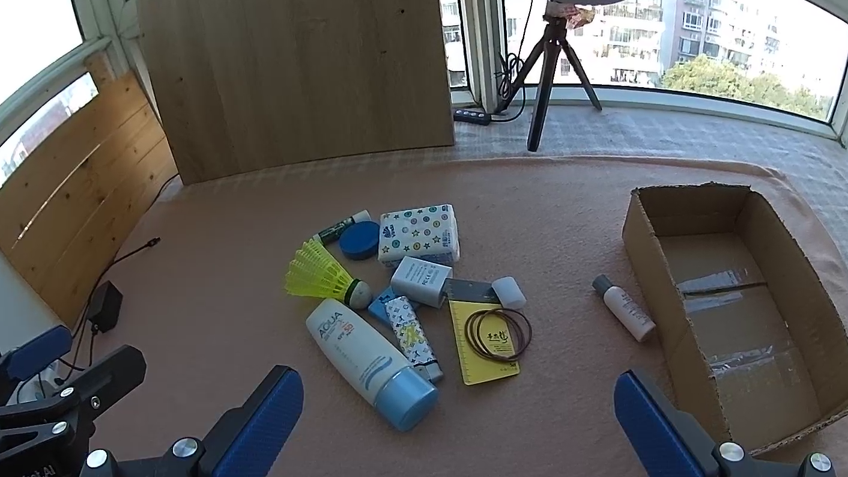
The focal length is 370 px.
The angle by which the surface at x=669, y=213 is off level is 81°.
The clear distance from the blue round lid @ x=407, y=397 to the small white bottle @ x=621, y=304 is 162 millimeters.
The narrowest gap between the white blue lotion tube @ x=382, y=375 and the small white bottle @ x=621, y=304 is 163 millimeters.
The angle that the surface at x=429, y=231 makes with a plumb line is 74°.
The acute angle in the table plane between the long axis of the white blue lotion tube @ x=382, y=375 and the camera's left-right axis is 46°.
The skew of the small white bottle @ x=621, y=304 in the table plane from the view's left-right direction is 68°.
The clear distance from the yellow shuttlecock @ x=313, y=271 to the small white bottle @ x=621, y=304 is 204 millimeters.
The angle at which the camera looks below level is 43°.
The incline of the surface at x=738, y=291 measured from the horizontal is 2°.
